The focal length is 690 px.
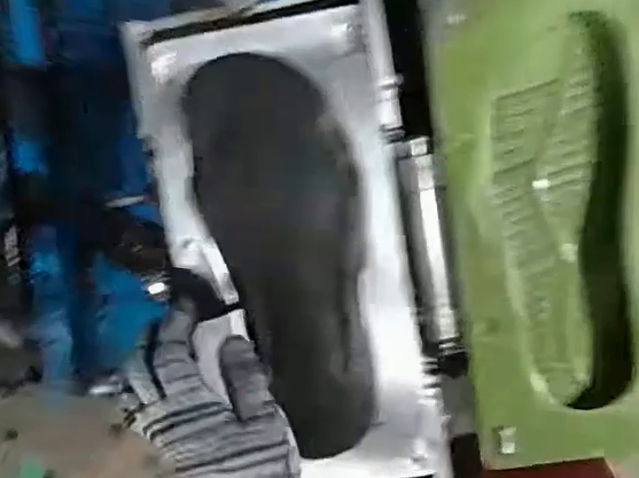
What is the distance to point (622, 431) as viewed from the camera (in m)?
0.50

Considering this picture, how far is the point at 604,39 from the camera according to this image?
1.680 ft

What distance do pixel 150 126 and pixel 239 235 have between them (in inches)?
4.34

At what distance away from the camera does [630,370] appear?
19.94 inches

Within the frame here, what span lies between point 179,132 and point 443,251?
22.2 cm

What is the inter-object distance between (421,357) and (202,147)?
0.23 m

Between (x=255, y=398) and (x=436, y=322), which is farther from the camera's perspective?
(x=436, y=322)

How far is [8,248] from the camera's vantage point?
72.7cm

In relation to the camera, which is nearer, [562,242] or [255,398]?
[255,398]

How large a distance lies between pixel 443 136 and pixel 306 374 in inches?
8.09

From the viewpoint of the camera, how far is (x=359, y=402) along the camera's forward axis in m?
0.53

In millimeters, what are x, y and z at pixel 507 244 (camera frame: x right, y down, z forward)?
(146, 5, 531)

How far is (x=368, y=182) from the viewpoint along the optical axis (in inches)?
20.11

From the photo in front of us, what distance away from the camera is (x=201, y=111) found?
0.55 m

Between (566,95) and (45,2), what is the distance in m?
0.52

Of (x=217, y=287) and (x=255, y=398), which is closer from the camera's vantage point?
(x=255, y=398)

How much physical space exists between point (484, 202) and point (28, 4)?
0.49 meters

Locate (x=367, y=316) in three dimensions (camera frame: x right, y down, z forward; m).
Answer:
(0.037, 0.060, 0.524)

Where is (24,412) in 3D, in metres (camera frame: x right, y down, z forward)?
(-0.613, 0.364, 1.456)

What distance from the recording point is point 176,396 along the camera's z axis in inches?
18.19

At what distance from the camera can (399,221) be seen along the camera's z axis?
51.2 cm
